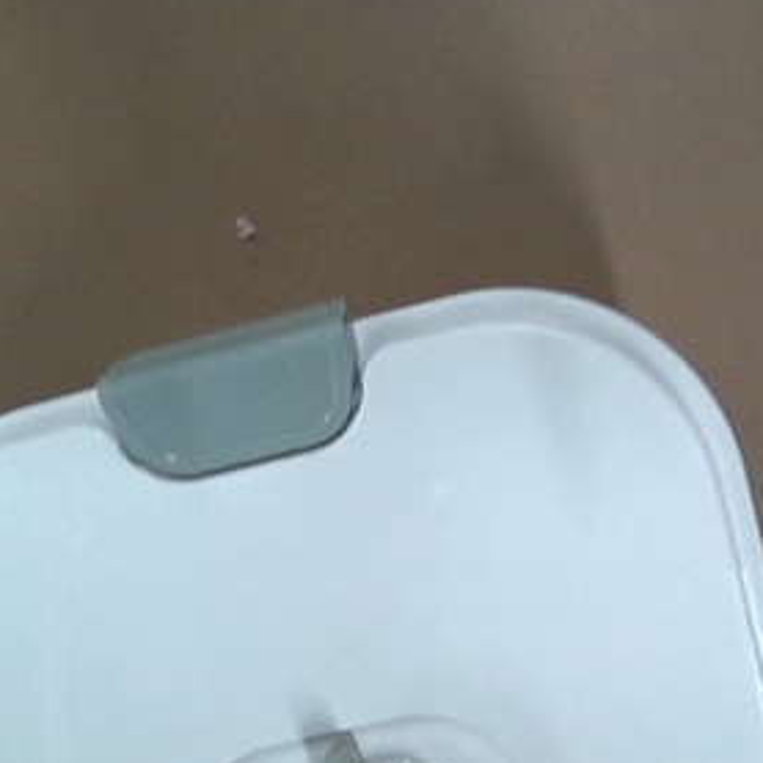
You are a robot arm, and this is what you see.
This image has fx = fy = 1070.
- If the robot shifts sideways to the camera's right, does it go toward or away from the white lid at (513,568)?
- Toward.
- If this shot were displayed mirrored, like a selfie preview, is the grey clip at (263,389) on the right or left of the white lid at (513,568)?
- Right.
- With y measured upward from the image's bottom edge, which of the white lid at (513,568) or the grey clip at (263,389) comes first when sorting by y ascending?
- The white lid.
